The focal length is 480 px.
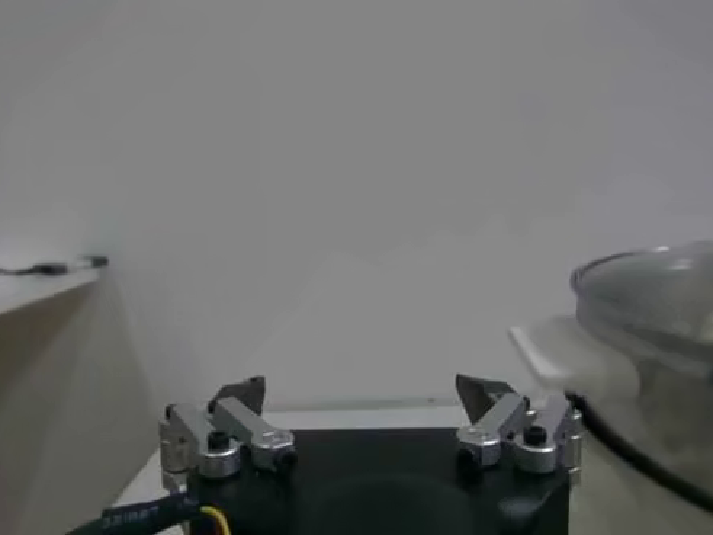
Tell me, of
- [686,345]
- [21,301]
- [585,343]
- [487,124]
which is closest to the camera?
[686,345]

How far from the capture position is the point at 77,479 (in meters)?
0.669

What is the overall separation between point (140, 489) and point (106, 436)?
0.219 metres

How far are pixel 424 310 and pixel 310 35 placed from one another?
1.174 feet

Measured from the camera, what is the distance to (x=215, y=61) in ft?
1.863

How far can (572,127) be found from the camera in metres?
0.562

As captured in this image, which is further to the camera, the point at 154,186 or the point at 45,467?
the point at 45,467

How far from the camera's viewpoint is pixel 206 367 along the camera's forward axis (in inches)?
24.95

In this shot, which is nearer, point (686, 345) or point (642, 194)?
point (686, 345)

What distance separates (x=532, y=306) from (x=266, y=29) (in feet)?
1.519

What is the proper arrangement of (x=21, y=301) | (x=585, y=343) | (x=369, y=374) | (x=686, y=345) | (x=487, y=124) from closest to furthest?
1. (x=686, y=345)
2. (x=585, y=343)
3. (x=21, y=301)
4. (x=487, y=124)
5. (x=369, y=374)

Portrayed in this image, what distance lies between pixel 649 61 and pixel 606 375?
465 mm

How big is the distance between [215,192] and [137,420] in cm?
33.9

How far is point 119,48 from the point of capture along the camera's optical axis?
0.570 m

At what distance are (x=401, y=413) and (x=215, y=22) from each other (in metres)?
0.527

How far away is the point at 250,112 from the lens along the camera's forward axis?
22.67 inches

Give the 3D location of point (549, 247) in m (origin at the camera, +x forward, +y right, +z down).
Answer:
(0.587, 0.233, -0.024)

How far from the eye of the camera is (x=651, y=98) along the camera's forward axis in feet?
1.807

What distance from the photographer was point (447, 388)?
624 mm

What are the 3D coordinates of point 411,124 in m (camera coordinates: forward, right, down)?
(0.570, 0.065, -0.169)

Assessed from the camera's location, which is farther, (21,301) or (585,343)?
(21,301)

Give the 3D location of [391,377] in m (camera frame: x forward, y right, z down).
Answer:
(0.625, 0.045, 0.143)

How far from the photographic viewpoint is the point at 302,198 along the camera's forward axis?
23.26 inches
